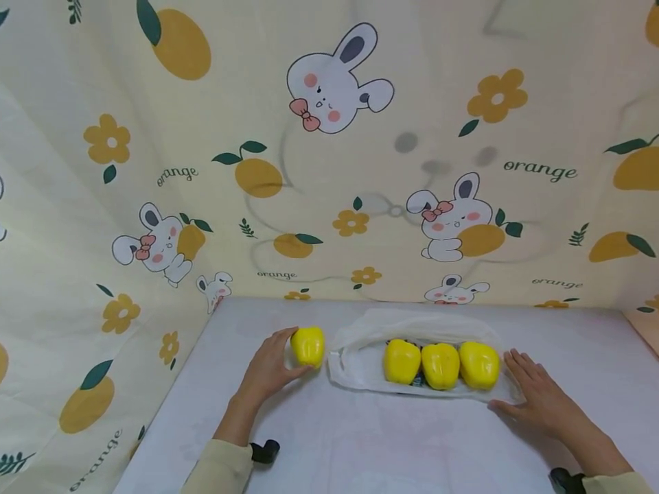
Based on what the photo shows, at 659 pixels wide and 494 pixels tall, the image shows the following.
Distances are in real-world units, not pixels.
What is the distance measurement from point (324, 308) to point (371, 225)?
0.34 meters

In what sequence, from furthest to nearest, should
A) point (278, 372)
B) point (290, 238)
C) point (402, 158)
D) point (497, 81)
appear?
point (290, 238) → point (278, 372) → point (402, 158) → point (497, 81)

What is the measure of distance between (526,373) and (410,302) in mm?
306

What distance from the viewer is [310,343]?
0.68 meters

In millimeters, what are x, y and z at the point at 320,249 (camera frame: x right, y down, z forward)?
(-20, 5, 706)

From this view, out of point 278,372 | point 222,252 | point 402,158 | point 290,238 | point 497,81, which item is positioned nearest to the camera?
point 497,81

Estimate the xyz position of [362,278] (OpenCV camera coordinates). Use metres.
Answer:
(0.079, 0.083, 0.780)

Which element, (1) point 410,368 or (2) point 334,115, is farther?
(1) point 410,368

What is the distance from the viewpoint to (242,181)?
586 mm

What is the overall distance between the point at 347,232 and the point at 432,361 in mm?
321

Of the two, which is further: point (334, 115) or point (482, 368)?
point (482, 368)

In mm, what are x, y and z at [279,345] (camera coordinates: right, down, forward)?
(-96, 210, 629)

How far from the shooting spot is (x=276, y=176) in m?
0.57

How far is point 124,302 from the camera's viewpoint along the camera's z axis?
51.5 cm

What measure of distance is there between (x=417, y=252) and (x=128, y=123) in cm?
56.6

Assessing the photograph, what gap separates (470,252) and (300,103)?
454mm

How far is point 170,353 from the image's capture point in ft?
2.19

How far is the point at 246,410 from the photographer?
54.9 cm

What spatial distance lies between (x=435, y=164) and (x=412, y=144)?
0.06 meters

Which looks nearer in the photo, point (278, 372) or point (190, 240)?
point (278, 372)

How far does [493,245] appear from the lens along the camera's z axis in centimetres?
65.0

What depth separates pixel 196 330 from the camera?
0.79 metres

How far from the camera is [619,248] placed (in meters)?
0.63
